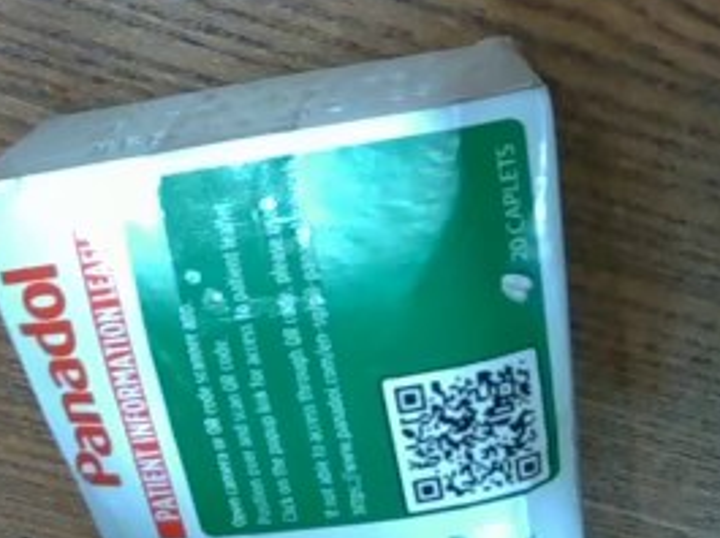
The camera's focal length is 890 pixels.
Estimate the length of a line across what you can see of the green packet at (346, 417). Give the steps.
Physical span ≈ 4.9 cm
Edge pixels: (57, 441), (571, 399)
Span in pixels = √((571 - 57)² + (441 - 399)²) = 516 px
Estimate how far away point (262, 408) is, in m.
0.081
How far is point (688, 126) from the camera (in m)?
0.101
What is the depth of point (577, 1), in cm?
9.7
